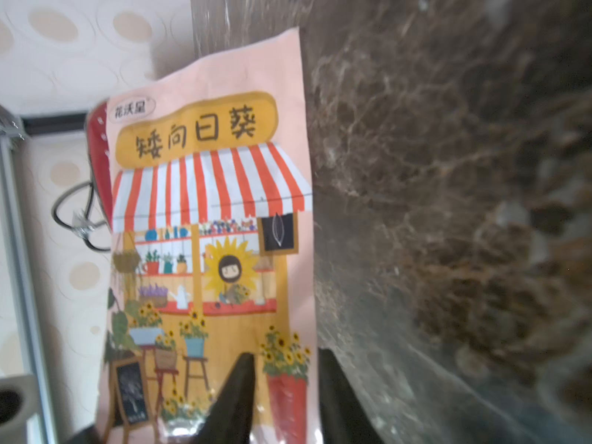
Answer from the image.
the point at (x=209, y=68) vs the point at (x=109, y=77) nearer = The point at (x=209, y=68)
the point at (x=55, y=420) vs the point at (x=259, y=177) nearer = The point at (x=259, y=177)
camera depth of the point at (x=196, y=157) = 111 mm
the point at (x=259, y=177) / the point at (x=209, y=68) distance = 58 mm
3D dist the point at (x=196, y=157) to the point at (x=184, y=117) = 20 mm
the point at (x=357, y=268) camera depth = 102 mm
